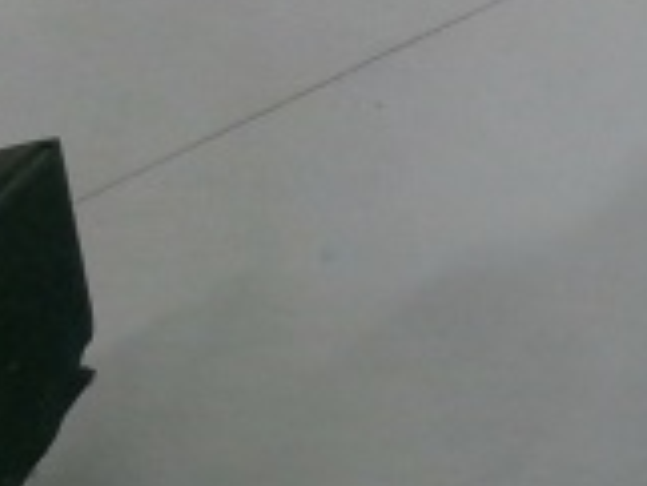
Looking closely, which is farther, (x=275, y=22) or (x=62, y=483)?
(x=275, y=22)

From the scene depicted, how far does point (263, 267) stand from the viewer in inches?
4.87

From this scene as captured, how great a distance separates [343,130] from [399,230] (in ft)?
0.059

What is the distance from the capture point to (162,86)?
13.4cm

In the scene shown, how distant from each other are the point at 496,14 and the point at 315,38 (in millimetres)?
30

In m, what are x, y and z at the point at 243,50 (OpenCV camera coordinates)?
(-0.012, -0.029, 0.136)

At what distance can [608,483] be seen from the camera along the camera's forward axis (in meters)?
0.114

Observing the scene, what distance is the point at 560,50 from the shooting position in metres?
0.138

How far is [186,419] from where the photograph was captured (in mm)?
116

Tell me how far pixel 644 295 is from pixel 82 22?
9.4 cm

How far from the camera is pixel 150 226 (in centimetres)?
12.5

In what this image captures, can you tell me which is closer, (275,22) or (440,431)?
(440,431)

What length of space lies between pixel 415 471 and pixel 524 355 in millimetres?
22

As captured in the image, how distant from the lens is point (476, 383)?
118 mm

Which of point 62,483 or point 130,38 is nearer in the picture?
point 62,483

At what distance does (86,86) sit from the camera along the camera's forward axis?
0.133 metres

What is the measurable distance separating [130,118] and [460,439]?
0.066 metres

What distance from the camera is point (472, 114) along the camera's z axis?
13.3 centimetres

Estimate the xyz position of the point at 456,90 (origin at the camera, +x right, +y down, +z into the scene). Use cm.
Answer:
(2.1, -2.4, 13.5)

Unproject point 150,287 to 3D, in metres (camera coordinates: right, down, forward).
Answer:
(-0.023, 0.006, 0.122)
